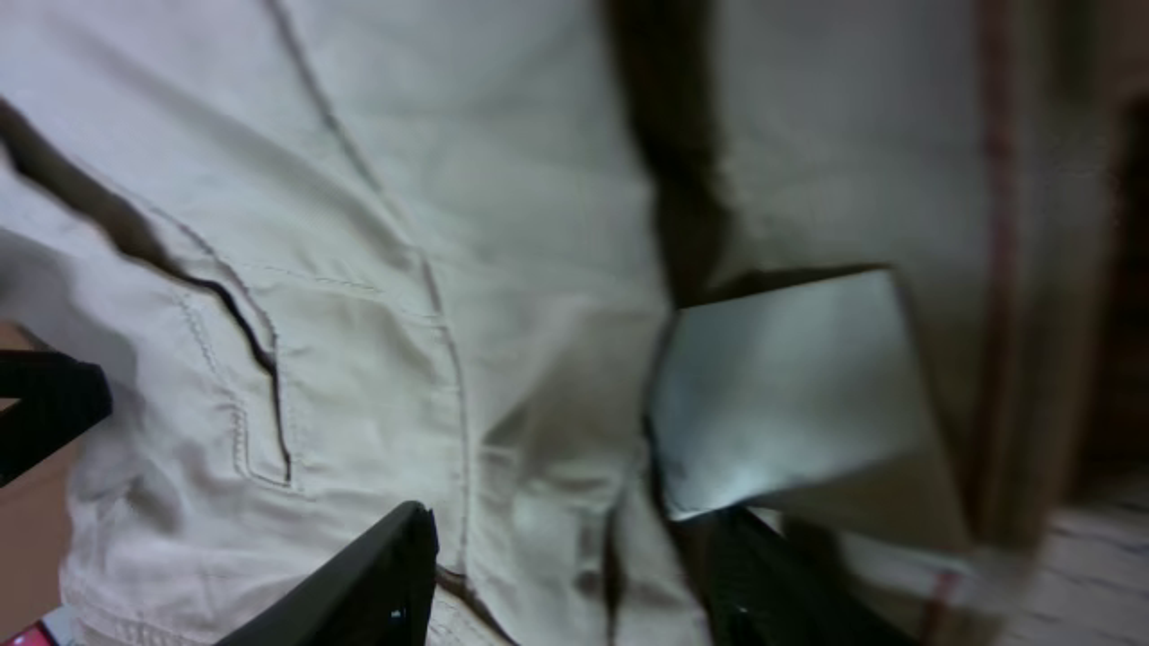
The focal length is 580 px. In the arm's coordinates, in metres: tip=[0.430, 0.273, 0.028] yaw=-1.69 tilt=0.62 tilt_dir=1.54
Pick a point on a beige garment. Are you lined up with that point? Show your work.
Beige garment: pixel (453, 386)
Spot straight below the gripper: (568, 534)
Offset right in the image ≈ -0.026 m
Offset up in the image ≈ 0.018 m
Image right, in the arm's axes = (cos(yaw), sin(yaw)) = (cos(-1.69), sin(-1.69)) = (-0.119, -0.993)
Image up, in the arm's axes = (-sin(yaw), cos(yaw)) = (0.993, -0.119)
Move = offset right × image right + offset up × image up = -0.026 × (-0.119, -0.993) + 0.018 × (0.993, -0.119) = (0.021, 0.024) m
Target = tip + move = (0.430, 0.273) + (0.021, 0.024) = (0.451, 0.297) m
Distance to move = √(0.021² + 0.024²) = 0.032 m
Lined up (within 0.02 m)? 0.032 ≥ 0.02, so no
